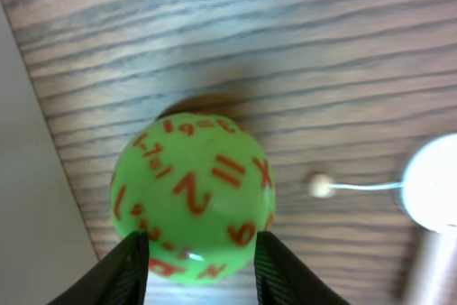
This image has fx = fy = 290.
Query: Robot: what's my move to the green ball at column 194, row 186 in my own frame, on all axes (millimetres)?
Result: 1 mm to the left, 22 mm up, 3 mm forward
